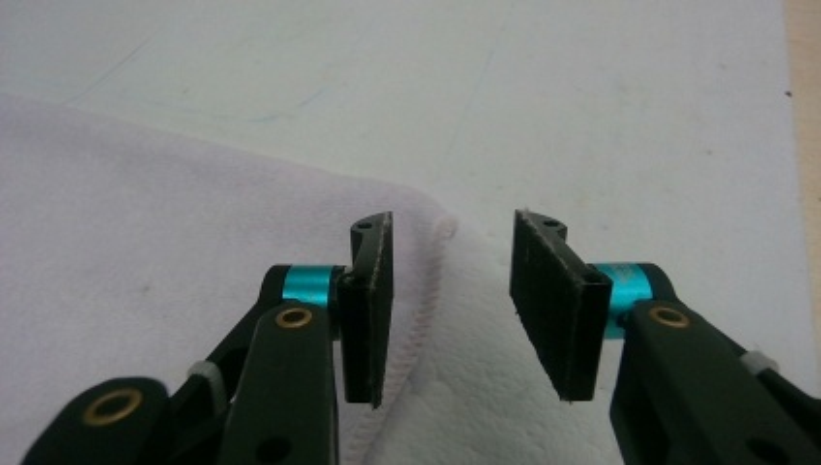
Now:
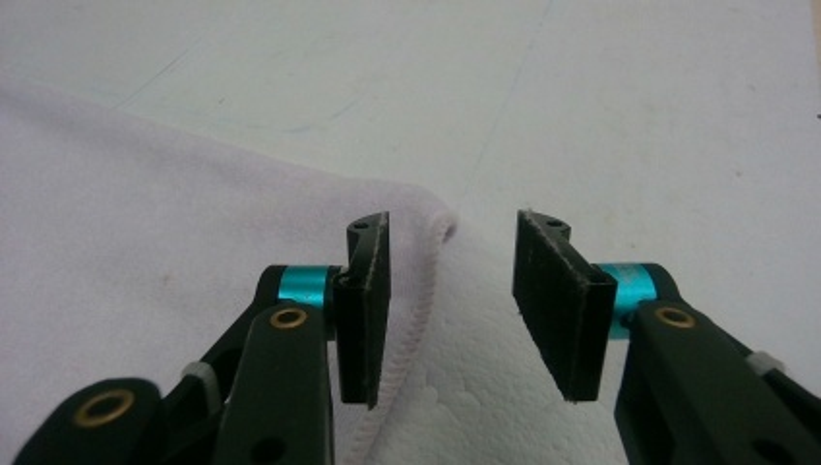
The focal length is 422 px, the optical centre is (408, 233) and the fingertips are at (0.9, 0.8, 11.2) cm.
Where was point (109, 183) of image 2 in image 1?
[74, 189]
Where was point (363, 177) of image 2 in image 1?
[351, 174]
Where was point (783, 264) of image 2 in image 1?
[752, 241]
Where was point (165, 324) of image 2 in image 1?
[150, 332]
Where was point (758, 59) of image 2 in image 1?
[728, 37]
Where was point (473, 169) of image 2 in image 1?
[445, 154]
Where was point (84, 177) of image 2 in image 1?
[46, 184]
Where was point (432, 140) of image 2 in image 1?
[404, 126]
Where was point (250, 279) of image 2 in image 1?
[239, 286]
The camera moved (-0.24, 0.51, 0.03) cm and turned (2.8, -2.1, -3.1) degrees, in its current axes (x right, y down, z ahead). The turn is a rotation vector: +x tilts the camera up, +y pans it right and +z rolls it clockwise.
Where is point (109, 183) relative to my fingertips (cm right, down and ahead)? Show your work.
In image 1: (74, 189)
Lens distortion: small
With the camera's turn undone = (74, 189) rotated by (-2.8, 2.1, 3.1) degrees = (102, 194)
Shift in y = 194 - 183 = 11 px
Pixels from centre = 194 - 233 = -39 px
Depth = (focal length * move down - pixels from centre * move ahead) / shift = (422 * 0.51 - (-39) * 0.03) / 11 = (215.22 - (-1.17)) / 11 = 216.39 / 11 = 19.7 cm
Right of the camera ~ -14.2 cm
Down from the camera ~ -2.4 cm
From the fingertips = (right, down, depth) - fingertips = (-14.2, -2.4, 19.7) - (0.9, 0.8, 11.2) = (-15.1, -3.2, 8.5) cm
Between the fingers? no
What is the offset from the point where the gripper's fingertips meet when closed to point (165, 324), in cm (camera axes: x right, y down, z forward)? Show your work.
In image 1: (150, 332)
Lens distortion: small
With the camera's turn undone = (150, 332) rotated by (-2.8, 2.1, 3.1) degrees = (162, 338)
Shift in y = 338 - 324 = 14 px
Pixels from centre = 338 - 233 = 105 px
Depth = (focal length * move down - pixels from centre * move ahead) / shift = (422 * 0.51 - 105 * 0.03) / 14 = (215.22 - 3.15) / 14 = 212.07 / 14 = 15.1 cm
Right of the camera = (x - centre x) * depth / focal length = (165 - 408) * 15.1 / 422 = -8.7 cm
Down from the camera = (y - centre y) * depth / focal length = (324 - 233) * 15.1 / 422 = 3.3 cm
From the fingertips = (right, down, depth) - fingertips = (-8.7, 3.3, 15.1) - (0.9, 0.8, 11.2) = (-9.6, 2.5, 3.9) cm
Between the fingers? no
